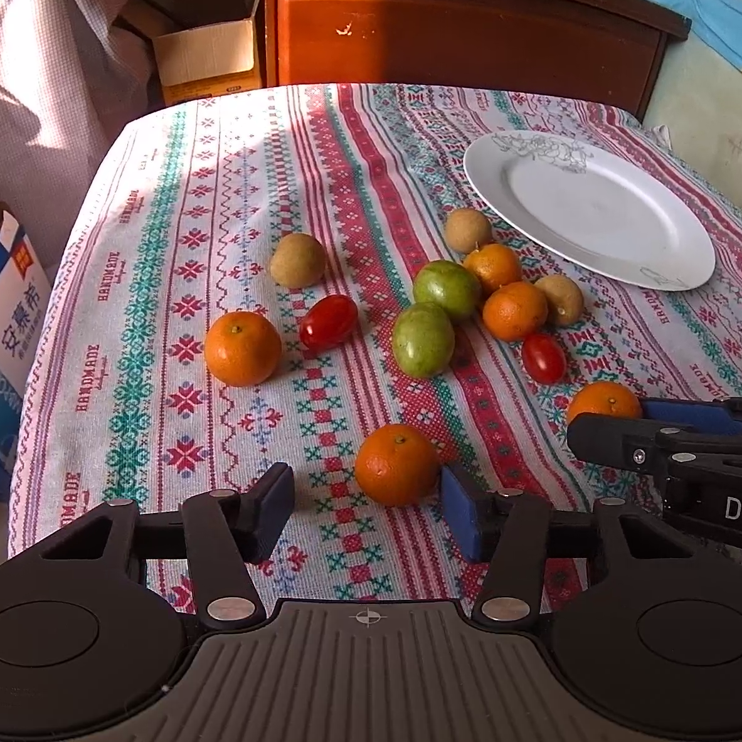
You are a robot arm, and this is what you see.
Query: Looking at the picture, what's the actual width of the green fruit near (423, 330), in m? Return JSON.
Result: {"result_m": 0.027}
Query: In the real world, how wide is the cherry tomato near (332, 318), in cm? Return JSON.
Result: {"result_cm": 2.1}
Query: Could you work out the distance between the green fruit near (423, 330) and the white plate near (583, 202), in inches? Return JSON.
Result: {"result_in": 8.3}
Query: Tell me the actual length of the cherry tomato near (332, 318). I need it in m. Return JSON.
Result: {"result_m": 0.030}
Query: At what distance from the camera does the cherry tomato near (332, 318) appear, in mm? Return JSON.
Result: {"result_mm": 208}
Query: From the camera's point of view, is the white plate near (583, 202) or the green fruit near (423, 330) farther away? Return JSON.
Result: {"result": "white plate"}
